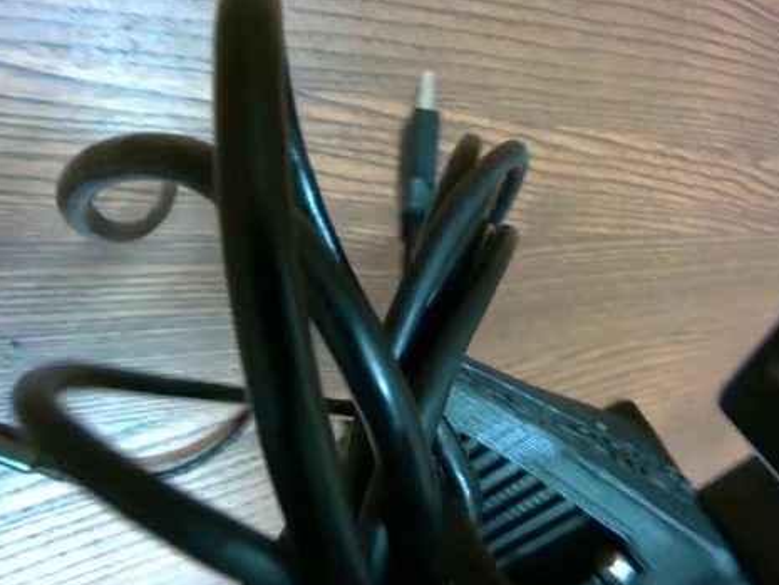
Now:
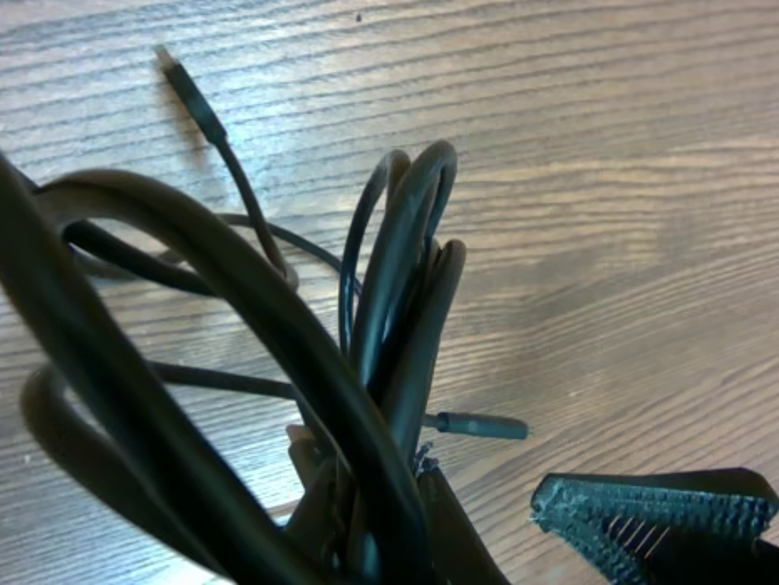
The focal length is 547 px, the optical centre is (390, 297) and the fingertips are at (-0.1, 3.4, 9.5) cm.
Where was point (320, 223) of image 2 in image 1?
[180, 108]
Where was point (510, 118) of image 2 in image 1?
[409, 50]
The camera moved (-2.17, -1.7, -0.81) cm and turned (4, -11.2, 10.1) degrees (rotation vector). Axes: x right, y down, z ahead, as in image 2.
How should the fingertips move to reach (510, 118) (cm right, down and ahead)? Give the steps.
Same point in image 1: (409, 50)
Lens distortion: small
Corrected for the turn = (409, 50) rotated by (-4, 11.2, -10.1) degrees = (475, 82)
Disparity in y = 82 - 118 = -36 px
Pixels from centre = 82 - 297 = -215 px
Depth = (focal length * move down - pixels from centre * move ahead) / disparity = (547 * (-1.7) - (-215) * (-0.81)) / (-36) = (-929.9 - 174.15) / (-36) = -1104.05 / (-36) = 30.7 cm
Right of the camera = (x - centre x) * depth / focal length = (510 - 390) * 30.7 / 547 = 6.7 cm
Down from the camera = (y - centre y) * depth / focal length = (118 - 297) * 30.7 / 547 = -10.0 cm
From the fingertips = (right, down, depth) - fingertips = (6.7, -10.0, 30.7) - (-0.1, 3.4, 9.5) = (6.8, -13.4, 21.2) cm
Between the fingers? no
